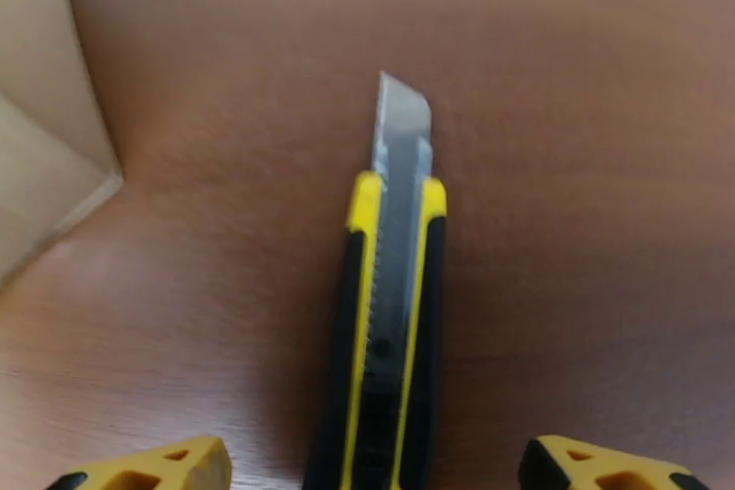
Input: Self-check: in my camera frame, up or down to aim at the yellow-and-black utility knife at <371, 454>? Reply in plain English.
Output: That's a move down.
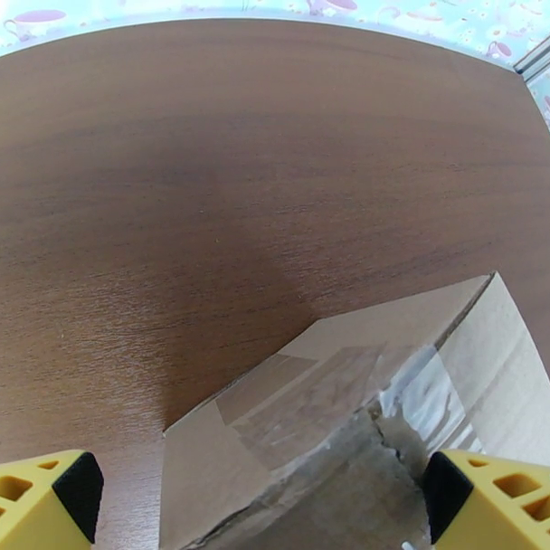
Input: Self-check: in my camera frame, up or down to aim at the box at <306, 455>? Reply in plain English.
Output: That's a move up.
